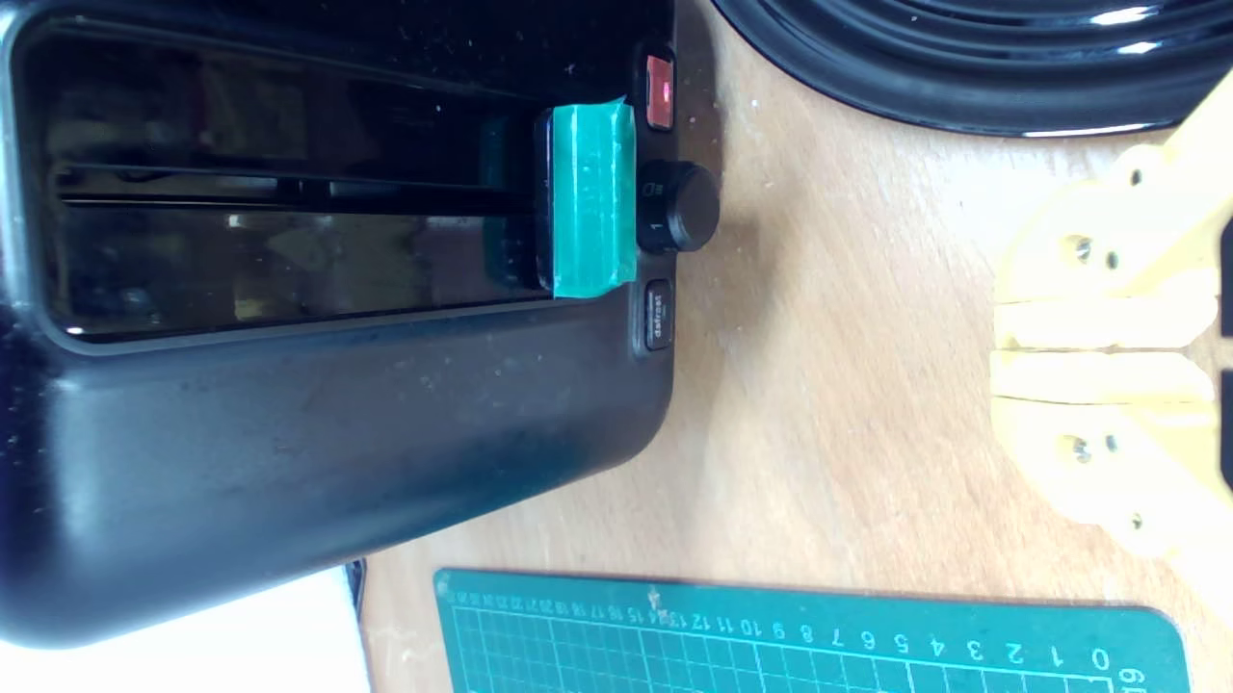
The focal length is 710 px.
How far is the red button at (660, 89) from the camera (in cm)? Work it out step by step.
Physical size ≈ 2.9 cm
Edges: (660, 58), (660, 129)
Size in the image = 129 - 58 = 71 px
Depth = focal length × physical size / size in the image = 710 × 2.9 / 71 = 29.0 cm
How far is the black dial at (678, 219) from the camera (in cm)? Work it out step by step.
Physical size ≈ 3.5 cm
Edges: (678, 251), (679, 162)
Size in the image = √((679 - 678)² + (251 - 162)²) = 89 px
Depth = focal length × physical size / size in the image = 710 × 3.5 / 89 = 27.9 cm
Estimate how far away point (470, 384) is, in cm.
24.1
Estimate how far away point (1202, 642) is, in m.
0.244
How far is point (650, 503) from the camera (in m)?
0.402
